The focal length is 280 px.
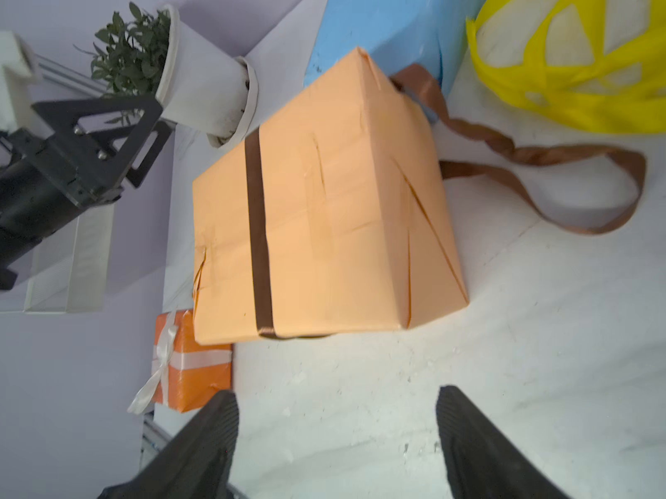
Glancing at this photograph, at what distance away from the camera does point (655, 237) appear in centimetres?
17.5

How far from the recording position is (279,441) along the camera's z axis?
15.04 inches

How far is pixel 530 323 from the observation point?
0.214 meters

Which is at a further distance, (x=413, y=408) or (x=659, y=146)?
(x=413, y=408)

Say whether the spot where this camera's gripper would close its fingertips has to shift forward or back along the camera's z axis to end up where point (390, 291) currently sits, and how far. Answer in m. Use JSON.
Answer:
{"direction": "forward", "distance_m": 0.057}

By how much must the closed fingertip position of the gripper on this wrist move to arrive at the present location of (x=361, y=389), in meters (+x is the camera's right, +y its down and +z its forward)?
(0.030, 0.092, 0.210)

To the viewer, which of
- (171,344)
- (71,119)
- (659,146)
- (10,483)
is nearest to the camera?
(659,146)

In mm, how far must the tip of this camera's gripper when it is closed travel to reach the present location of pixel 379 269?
76

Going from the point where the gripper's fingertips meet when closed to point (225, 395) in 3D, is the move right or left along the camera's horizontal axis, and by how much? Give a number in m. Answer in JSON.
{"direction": "left", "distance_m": 0.035}

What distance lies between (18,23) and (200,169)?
38.1 cm

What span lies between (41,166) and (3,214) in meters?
0.051

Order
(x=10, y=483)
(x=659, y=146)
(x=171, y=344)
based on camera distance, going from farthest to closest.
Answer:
(x=10, y=483)
(x=171, y=344)
(x=659, y=146)

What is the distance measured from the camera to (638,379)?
0.575 ft

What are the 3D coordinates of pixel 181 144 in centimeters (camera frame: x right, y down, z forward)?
(-40.3, -26.2, 74.1)

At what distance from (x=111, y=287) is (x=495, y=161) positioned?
2.625ft

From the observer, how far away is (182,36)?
0.413 meters

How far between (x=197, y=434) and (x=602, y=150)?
0.915 ft

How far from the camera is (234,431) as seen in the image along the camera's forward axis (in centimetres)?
9.6

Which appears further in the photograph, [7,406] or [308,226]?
[7,406]

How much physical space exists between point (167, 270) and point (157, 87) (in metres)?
0.429

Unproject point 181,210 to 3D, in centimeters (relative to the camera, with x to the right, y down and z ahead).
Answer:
(-37.2, -9.1, 68.9)

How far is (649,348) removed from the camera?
17.3cm

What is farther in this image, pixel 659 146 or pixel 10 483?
pixel 10 483

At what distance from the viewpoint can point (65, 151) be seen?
0.211 meters

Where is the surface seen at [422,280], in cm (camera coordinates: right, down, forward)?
(5.7, 1.8, 17.7)

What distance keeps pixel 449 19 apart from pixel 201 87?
384mm

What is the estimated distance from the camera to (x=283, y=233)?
0.208m
